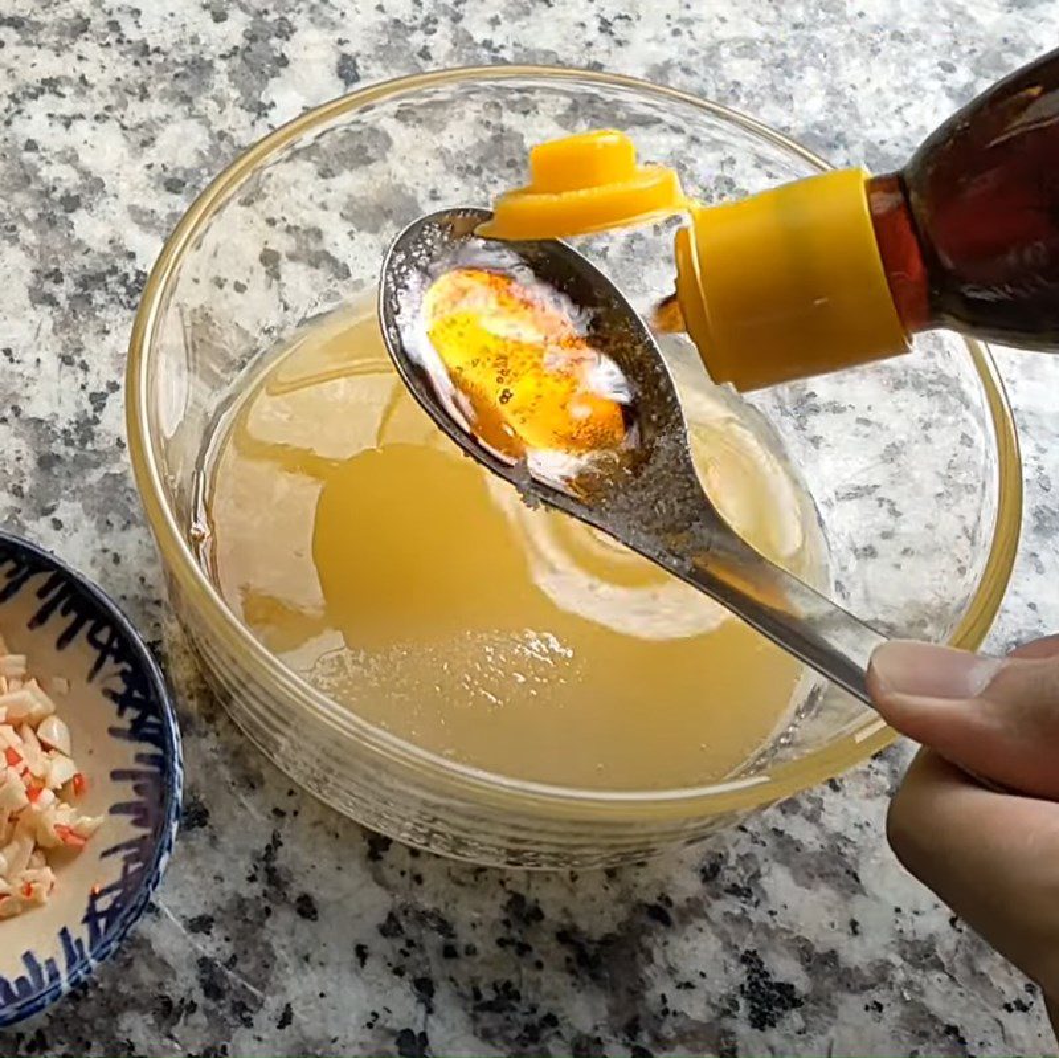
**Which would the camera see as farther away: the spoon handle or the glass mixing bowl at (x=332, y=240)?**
Looks like the glass mixing bowl.

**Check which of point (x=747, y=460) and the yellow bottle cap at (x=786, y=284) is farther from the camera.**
Point (x=747, y=460), it's more distant.

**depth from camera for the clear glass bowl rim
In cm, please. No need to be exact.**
Roughly 39 centimetres.

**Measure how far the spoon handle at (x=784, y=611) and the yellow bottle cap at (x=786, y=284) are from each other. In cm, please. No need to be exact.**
They're about 7 centimetres apart.

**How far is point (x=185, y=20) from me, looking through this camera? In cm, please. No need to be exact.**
Roughly 55 centimetres from the viewpoint.

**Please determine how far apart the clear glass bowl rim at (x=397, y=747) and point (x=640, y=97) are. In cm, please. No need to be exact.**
18 centimetres or so.

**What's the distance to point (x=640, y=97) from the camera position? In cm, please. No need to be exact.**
About 50 centimetres.

